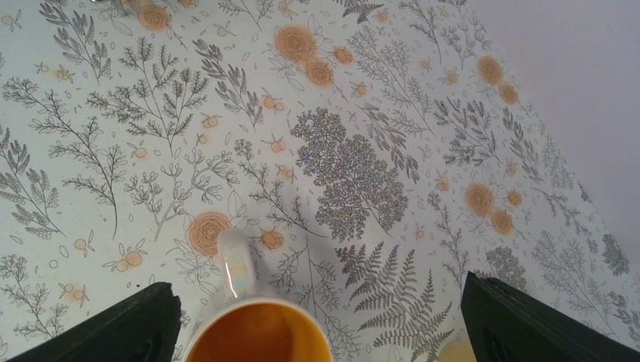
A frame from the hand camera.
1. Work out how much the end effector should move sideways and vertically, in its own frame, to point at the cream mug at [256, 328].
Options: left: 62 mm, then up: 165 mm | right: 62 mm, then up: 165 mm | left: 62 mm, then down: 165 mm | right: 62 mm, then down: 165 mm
left: 62 mm, then down: 165 mm
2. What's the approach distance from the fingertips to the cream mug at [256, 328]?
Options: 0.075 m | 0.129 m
0.129 m
